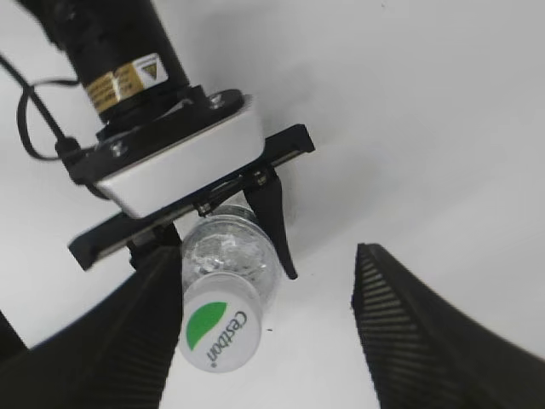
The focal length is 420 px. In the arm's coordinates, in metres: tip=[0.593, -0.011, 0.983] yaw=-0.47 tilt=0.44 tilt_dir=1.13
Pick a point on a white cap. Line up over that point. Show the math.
White cap: at (220, 336)
Spot straight below the gripper: (269, 236)
Gap right in the picture ≈ -0.018 m
Gap up in the picture ≈ -0.026 m
Picture right, in the arm's axes = (cos(yaw), sin(yaw)) = (cos(-0.47), sin(-0.47)) = (0.892, -0.453)
Picture up, in the arm's axes = (-sin(yaw), cos(yaw)) = (0.453, 0.892)
Move = gap right * picture right + gap up * picture up = -0.018 * (0.892, -0.453) + (-0.026) * (0.453, 0.892) = (-0.028, -0.015) m
New position = tip + move = (0.593, -0.011) + (-0.028, -0.015) = (0.565, -0.026) m
Distance to move = sqrt((-0.028)^2 + (-0.015)^2) = 0.032 m
Lined up before moving (within 0.02 m)? 0.032 >= 0.02, so no
